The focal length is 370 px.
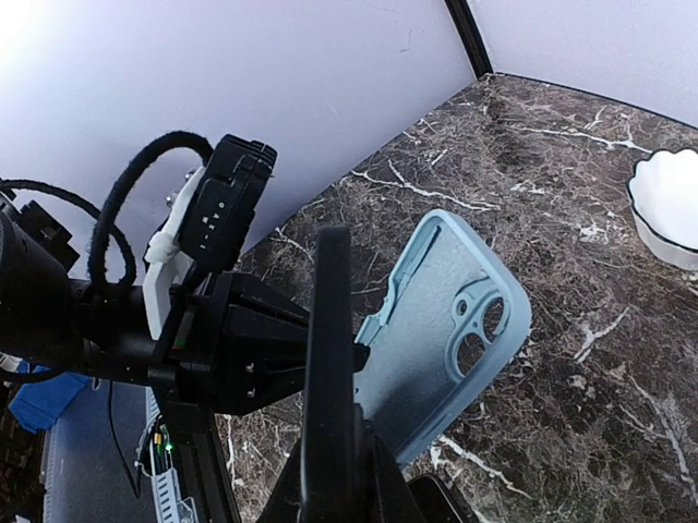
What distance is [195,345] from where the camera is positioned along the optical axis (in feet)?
0.498

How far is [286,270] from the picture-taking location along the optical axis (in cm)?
53.7

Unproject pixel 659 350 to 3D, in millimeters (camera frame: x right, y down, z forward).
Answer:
(259, 71, 219)

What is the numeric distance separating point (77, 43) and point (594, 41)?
766mm

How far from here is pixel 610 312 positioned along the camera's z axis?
26.4 centimetres

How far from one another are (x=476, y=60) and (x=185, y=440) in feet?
2.577

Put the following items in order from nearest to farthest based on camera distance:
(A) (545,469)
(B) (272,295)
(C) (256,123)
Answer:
(B) (272,295)
(A) (545,469)
(C) (256,123)

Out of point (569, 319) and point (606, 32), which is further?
point (606, 32)

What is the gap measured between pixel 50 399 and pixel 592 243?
96.3 cm

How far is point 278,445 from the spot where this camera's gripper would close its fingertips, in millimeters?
297

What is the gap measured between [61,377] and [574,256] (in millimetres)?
881

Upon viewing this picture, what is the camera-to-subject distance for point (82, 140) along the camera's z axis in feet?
1.540

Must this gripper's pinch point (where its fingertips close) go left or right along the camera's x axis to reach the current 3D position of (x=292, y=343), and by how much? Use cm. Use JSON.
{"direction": "left", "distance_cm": 2.2}

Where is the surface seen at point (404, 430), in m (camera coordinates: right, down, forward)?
(0.029, 0.074, 0.152)

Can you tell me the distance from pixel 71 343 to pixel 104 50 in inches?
19.48

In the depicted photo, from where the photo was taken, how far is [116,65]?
1.446 ft

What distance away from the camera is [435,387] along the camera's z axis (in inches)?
5.56

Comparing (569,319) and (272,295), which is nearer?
(272,295)

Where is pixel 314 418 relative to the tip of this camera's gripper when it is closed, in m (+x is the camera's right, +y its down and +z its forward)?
(-0.004, -0.025, -0.034)

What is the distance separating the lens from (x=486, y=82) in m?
0.609

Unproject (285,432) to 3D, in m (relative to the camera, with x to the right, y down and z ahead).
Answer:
(-0.056, 0.176, 0.358)

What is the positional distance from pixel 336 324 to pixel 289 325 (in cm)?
11.5

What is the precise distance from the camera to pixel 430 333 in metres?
0.153

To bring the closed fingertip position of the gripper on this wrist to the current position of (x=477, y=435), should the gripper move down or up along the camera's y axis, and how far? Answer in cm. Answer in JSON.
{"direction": "down", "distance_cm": 8.7}

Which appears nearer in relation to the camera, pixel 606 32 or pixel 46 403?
pixel 606 32

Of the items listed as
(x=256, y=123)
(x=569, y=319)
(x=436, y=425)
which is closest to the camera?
(x=436, y=425)

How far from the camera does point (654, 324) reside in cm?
23.3
